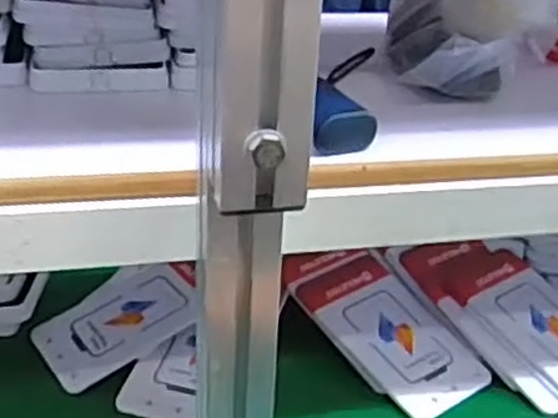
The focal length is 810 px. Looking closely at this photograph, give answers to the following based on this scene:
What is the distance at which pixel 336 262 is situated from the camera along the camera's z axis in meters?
0.72

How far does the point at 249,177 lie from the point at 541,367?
0.38 meters

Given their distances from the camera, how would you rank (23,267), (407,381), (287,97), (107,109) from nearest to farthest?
(287,97) → (23,267) → (107,109) → (407,381)

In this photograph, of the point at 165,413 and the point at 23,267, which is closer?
the point at 23,267

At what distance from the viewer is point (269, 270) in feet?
1.40

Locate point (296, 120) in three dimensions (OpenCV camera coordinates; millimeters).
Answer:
(7, -38, 341)

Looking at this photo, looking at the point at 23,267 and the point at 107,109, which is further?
the point at 107,109

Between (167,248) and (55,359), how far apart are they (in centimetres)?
23.7

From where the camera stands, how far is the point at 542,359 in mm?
635

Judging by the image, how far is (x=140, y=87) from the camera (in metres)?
0.53

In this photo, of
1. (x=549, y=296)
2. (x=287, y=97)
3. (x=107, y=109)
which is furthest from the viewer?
(x=549, y=296)

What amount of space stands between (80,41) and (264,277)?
0.21 m

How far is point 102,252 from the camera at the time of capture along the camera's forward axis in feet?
1.43

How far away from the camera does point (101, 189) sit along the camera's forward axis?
43.1 centimetres

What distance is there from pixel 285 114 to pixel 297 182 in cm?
3.4

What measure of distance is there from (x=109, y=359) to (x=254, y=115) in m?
0.34

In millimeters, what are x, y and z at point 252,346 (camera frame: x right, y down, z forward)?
(-14, 76, 445)

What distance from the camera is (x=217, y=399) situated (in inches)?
18.09

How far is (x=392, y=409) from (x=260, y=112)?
350mm

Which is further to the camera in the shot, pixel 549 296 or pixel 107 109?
pixel 549 296

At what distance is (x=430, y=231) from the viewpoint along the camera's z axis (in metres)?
0.47

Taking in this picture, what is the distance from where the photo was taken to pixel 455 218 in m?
0.47

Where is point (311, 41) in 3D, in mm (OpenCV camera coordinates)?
(13, -67, 324)
